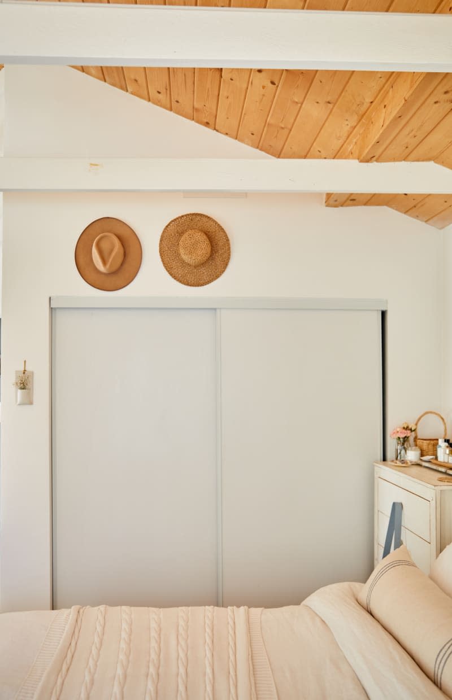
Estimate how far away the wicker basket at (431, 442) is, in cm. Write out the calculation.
Edge pixels: (430, 410), (430, 456)
Actual size ≈ 26.2 cm
Size in pixels = 456 − 410 = 46 px
Focal length ≈ 560 px
Distance from the camera = focal length × actual size / size in pixels = 560 × 26.2 / 46 = 319.0 cm
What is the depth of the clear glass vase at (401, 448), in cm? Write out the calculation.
Edge pixels: (402, 438), (400, 462)
Actual size ≈ 13.9 cm
Size in pixels = √((402 − 400)² + (462 − 438)²) = 24 px
Distance from the camera = focal length × actual size / size in pixels = 560 × 13.9 / 24 = 324.3 cm
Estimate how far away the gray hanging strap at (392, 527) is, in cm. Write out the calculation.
Edge pixels: (394, 501), (383, 558)
Actual size ≈ 30.2 cm
Size in pixels = √((394 − 383)² + (558 − 501)²) = 58 px
Distance from the camera = focal length × actual size / size in pixels = 560 × 30.2 / 58 = 291.6 cm
